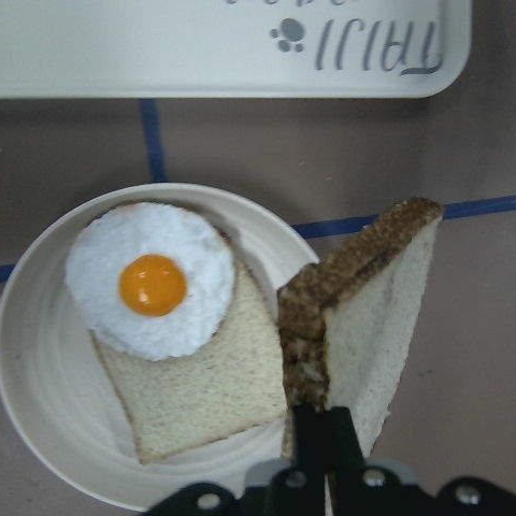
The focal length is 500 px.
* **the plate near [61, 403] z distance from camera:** 29.9 centimeters.
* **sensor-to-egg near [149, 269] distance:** 27.4 centimeters.
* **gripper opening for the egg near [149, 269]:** 9.2 centimeters.
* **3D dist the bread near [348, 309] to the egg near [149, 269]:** 15.0 centimeters.
